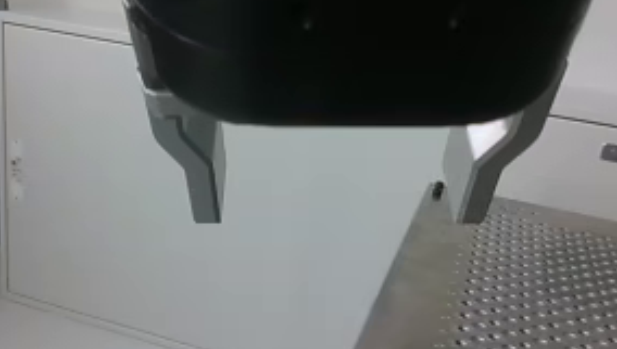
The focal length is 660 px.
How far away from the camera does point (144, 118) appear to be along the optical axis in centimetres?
136.7

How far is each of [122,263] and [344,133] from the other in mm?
608

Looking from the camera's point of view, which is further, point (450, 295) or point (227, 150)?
point (227, 150)

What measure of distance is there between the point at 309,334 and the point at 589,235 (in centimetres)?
83.0

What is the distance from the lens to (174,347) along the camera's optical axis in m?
1.494

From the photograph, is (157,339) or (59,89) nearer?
(59,89)

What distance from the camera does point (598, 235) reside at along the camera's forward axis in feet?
2.184

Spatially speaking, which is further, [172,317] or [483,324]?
[172,317]

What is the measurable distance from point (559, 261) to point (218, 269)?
93.1 centimetres

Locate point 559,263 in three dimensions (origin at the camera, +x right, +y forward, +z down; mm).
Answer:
(219, 586, 78)

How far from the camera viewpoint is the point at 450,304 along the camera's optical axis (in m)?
0.482

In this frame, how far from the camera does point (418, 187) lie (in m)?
1.237

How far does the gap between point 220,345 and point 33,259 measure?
502mm

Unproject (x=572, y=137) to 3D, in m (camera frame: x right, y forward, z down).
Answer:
(0.444, 1.129, -0.062)

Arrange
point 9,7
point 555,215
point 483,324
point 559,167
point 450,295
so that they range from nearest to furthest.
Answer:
1. point 483,324
2. point 450,295
3. point 555,215
4. point 559,167
5. point 9,7

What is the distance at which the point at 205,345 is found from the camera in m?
1.471

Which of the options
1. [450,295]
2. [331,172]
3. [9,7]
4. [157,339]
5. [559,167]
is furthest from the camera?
[9,7]

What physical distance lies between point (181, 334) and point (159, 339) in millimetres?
59

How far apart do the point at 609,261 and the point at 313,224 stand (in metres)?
0.761

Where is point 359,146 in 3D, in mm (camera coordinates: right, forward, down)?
(96, 1248, -53)

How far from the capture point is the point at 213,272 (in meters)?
1.416

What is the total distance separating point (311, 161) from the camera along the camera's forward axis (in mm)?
1284

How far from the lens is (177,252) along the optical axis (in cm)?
143.0
